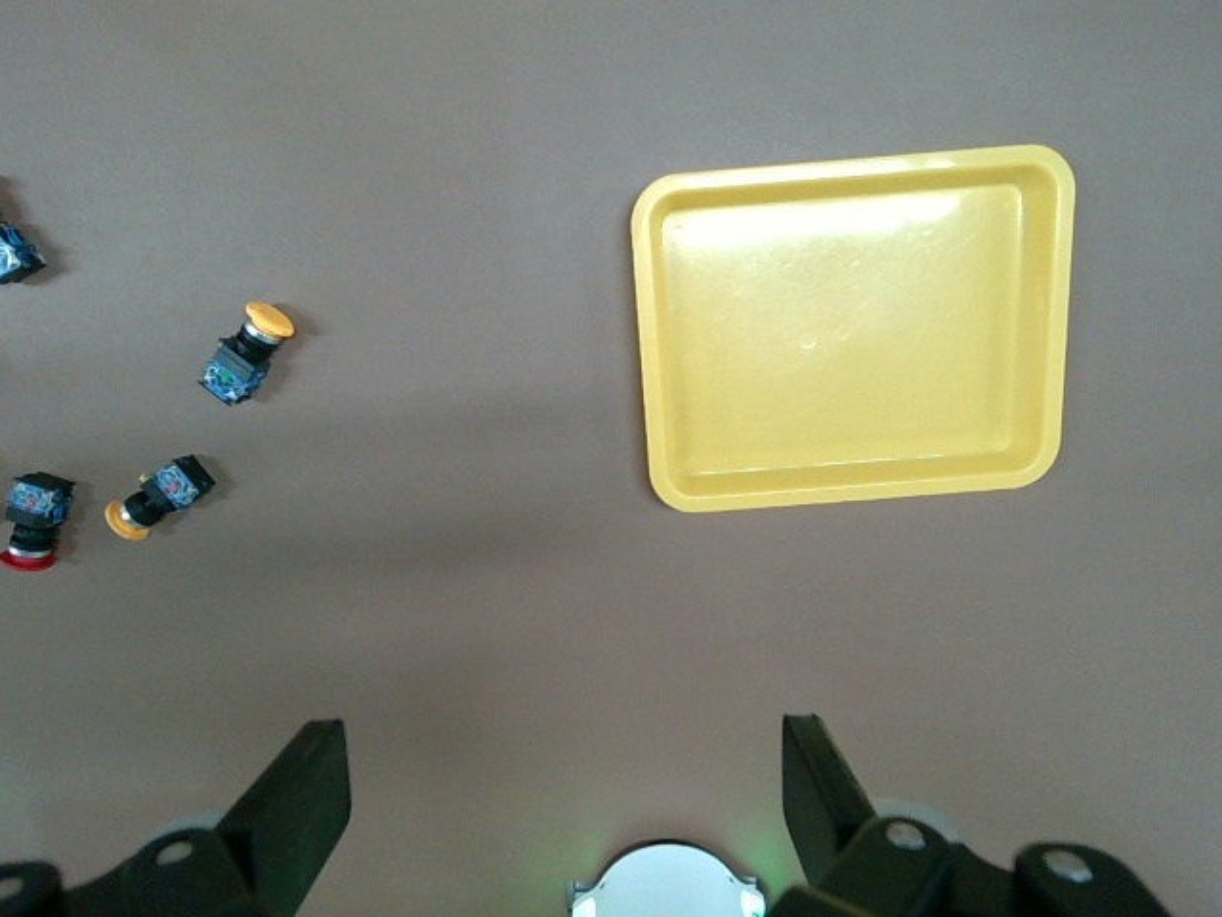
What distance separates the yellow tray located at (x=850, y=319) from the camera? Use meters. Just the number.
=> 0.599
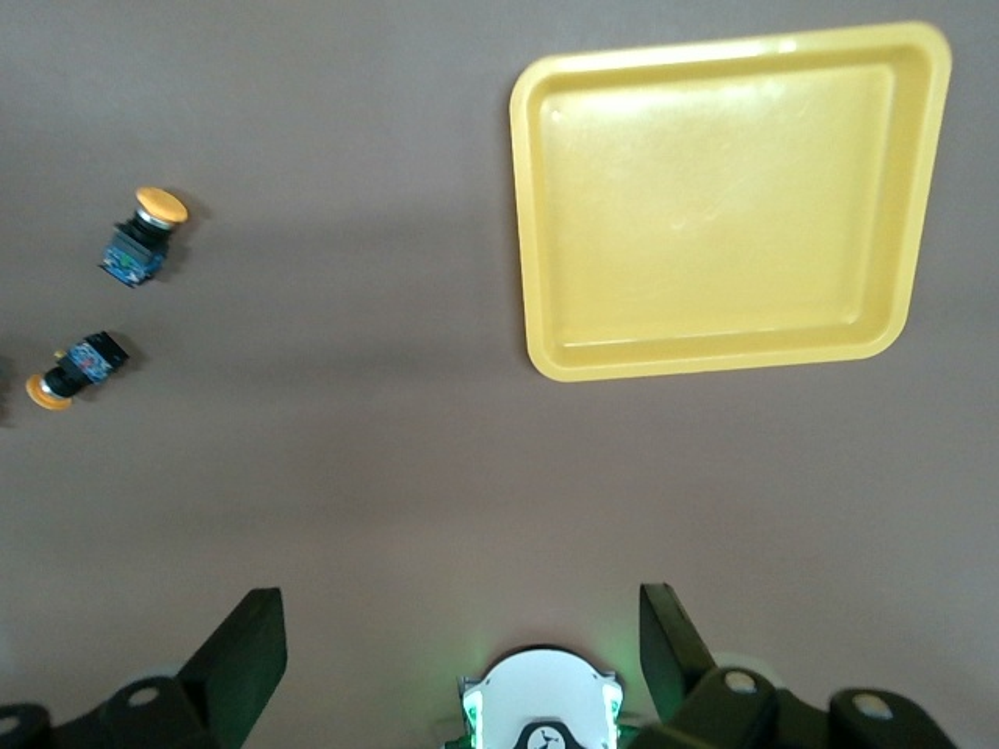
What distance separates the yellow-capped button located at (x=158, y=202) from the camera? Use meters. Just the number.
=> 0.486
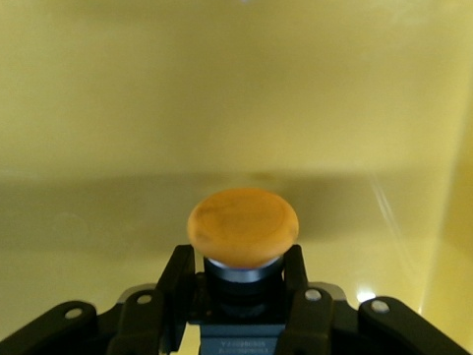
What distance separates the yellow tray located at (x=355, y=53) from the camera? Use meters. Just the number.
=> 0.141
